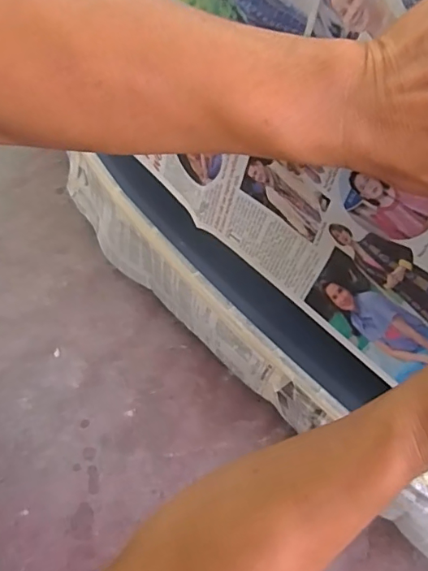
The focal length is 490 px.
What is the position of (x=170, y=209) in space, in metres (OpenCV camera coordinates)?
(-0.060, -0.105, 0.667)

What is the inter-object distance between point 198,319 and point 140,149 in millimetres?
494

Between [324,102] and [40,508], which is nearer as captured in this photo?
[324,102]

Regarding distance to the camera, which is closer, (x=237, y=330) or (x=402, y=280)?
(x=402, y=280)

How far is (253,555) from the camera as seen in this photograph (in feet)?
0.853

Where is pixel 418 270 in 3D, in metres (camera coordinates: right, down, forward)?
(0.145, -0.011, 0.357)

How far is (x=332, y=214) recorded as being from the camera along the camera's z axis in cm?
38.0

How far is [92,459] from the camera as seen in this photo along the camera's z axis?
2.423ft

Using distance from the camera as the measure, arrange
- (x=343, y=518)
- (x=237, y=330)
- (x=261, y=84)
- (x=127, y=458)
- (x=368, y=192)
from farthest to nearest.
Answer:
1. (x=127, y=458)
2. (x=237, y=330)
3. (x=368, y=192)
4. (x=343, y=518)
5. (x=261, y=84)

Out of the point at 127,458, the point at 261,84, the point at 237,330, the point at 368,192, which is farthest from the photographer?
the point at 127,458

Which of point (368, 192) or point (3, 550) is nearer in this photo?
point (368, 192)

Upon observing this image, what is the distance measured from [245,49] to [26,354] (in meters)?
0.712

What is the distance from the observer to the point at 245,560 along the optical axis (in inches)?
10.22

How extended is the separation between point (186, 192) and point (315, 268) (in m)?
0.157

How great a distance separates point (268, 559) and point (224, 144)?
21.6 cm

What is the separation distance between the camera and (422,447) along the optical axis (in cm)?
25.4

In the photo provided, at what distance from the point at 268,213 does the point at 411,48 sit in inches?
8.82

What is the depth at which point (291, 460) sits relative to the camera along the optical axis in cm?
28.6

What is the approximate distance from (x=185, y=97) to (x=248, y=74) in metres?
0.031

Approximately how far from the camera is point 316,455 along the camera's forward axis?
0.278m

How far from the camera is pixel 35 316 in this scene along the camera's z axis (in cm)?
85.4

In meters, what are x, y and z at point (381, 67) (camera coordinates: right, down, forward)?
(0.076, -0.100, 0.226)

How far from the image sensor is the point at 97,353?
2.690 ft
